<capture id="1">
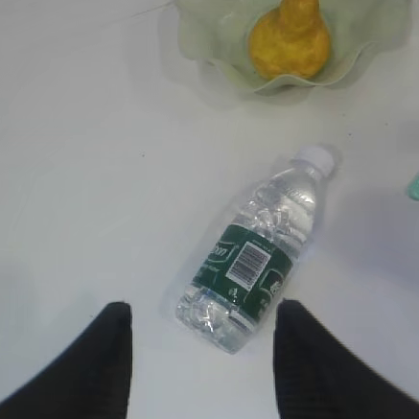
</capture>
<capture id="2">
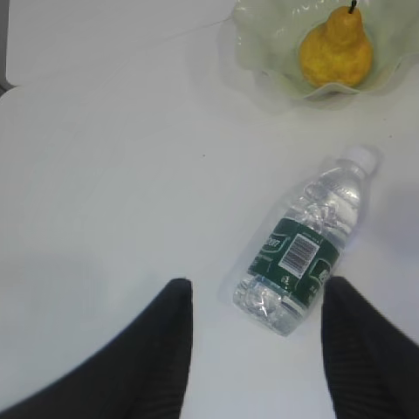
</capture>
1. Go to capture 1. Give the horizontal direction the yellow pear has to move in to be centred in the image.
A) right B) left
B
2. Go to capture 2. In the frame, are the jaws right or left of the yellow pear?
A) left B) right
A
